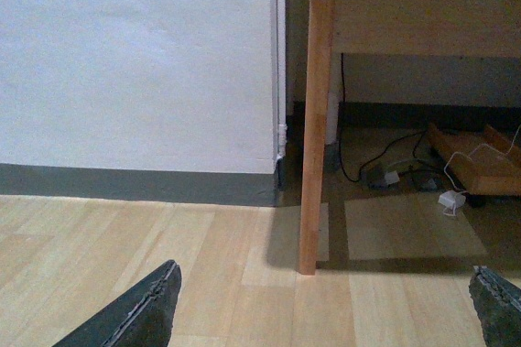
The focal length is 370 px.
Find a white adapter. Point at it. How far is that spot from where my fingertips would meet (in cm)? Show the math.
Where the fingertips would meet: at (324, 277), depth ~ 10.2 cm
White adapter: at (450, 199), depth ~ 110.7 cm
Ahead = object depth - fingertip depth = 110.7 - 10.2 = 100.5 cm
Right of the fingertips ~ 47.2 cm
Down from the fingertips ~ -2.5 cm
Straight-line distance = sqrt(ahead**2 + right**2 + down**2) = sqrt(100.5**2 + 47.2**2 + (-2.5)**2) = 111.1 cm
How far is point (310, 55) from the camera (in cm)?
60.4
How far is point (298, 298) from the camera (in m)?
0.80
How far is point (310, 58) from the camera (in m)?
0.61
